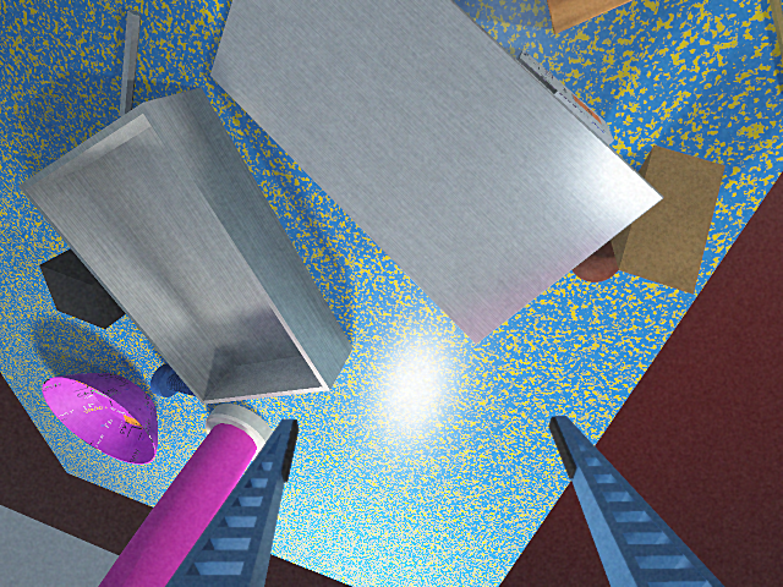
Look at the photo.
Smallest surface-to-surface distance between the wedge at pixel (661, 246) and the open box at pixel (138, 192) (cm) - 23.4 cm
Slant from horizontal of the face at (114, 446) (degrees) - 56 deg
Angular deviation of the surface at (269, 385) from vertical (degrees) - 0 deg
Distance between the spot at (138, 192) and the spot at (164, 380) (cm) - 23.1 cm
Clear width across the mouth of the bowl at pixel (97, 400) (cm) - 16.7 cm
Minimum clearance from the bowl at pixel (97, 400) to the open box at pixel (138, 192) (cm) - 15.2 cm
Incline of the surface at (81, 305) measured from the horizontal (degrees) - 0 deg
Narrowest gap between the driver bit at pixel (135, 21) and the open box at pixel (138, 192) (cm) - 0.7 cm
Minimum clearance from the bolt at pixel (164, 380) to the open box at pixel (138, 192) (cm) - 4.6 cm
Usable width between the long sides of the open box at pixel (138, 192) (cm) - 15.6 cm
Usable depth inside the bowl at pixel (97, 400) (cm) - 4.0 cm
